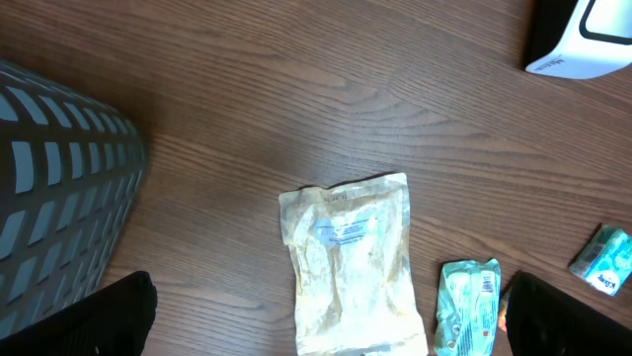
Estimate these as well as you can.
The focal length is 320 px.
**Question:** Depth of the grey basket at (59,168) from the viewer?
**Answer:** 7 inches

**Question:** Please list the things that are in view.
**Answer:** In view are a grey basket, a whitish pouch, teal and white packets, a white and black object, dark gripper fingers and a wooden surface.

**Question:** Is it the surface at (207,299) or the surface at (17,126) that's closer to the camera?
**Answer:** The surface at (17,126)

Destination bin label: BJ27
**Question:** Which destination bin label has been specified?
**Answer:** BJ27

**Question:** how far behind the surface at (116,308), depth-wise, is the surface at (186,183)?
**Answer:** 11 inches

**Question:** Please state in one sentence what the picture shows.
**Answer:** The picture shows a wooden surface with several small packets on it, a grey basket at the left, and a white and black object at the top right.

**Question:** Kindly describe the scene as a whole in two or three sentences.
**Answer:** A clear and whitish pouch lies on a brown wood-grain surface, with smaller teal and white packets to its right. A grey slotted basket stands at the left edge, and part of a white and black object is visible in the top right corner. Dark gripper fingers appear at the bottom corners.

